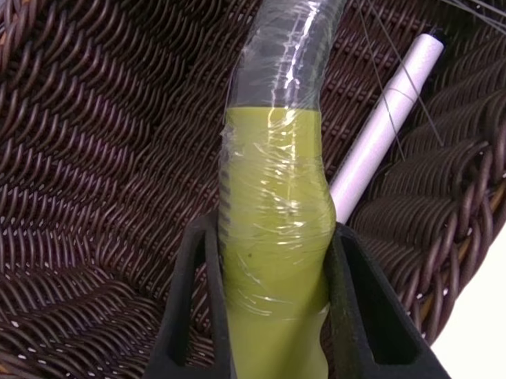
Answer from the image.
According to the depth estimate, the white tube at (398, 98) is 23.1cm from the camera.
